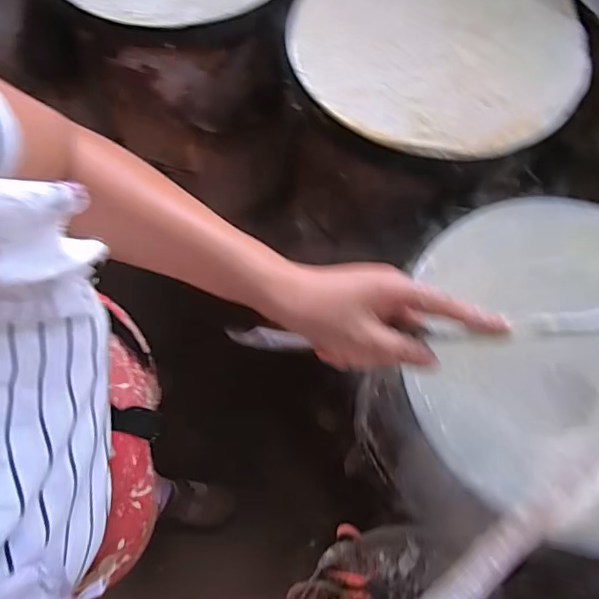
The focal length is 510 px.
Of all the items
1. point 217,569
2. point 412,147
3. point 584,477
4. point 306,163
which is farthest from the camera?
point 217,569

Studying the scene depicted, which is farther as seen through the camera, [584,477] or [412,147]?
[412,147]

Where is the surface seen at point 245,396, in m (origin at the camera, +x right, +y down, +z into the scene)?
(-0.132, 0.238, 1.280)

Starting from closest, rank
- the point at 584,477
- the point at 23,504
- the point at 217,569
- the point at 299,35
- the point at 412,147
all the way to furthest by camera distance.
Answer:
the point at 23,504 → the point at 584,477 → the point at 412,147 → the point at 299,35 → the point at 217,569

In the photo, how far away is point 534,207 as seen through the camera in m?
0.588

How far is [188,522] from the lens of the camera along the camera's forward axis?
45.94 inches

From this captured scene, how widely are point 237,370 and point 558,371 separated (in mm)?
879

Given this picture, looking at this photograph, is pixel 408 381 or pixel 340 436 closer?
pixel 408 381

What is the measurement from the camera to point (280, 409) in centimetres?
126.6

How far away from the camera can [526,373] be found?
526 mm

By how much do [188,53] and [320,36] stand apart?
19.5 centimetres

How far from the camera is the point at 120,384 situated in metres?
0.513

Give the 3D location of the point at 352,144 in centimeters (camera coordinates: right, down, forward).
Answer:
(6.5, -19.0, 62.1)

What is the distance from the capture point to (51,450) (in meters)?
0.288

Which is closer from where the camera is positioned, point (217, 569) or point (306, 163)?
point (306, 163)

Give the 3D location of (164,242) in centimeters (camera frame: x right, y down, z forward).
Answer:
(-9.2, -4.0, 35.1)

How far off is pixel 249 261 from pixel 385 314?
0.096 meters

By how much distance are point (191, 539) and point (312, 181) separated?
93.1 cm

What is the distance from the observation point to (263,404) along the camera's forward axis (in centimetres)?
127.2

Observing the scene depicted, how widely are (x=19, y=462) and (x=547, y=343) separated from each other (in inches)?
18.80

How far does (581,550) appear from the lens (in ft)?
1.536

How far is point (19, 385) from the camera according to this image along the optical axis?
0.269 m

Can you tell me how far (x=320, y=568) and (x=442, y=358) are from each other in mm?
432
